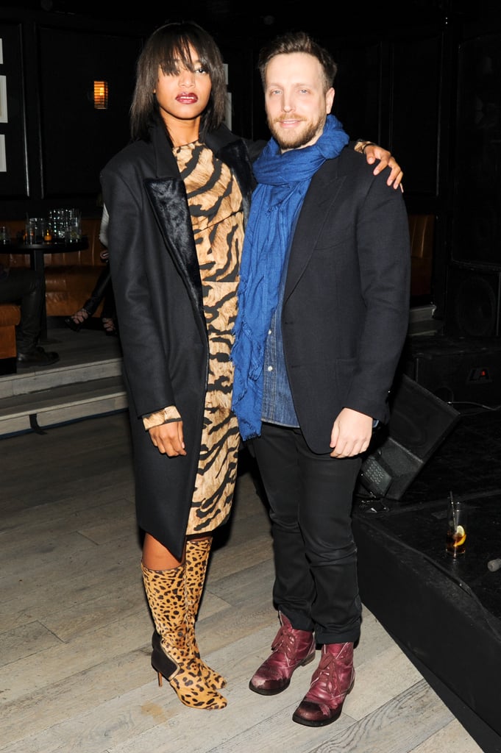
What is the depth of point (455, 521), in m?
2.527
